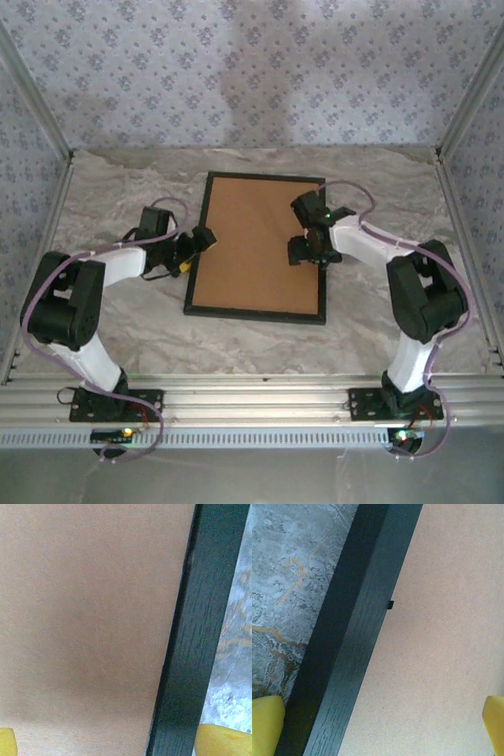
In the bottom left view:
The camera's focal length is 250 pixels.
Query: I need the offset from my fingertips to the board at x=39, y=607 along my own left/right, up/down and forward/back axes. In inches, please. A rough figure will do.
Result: Left 1 inch / up 1 inch / forward 2 inches.
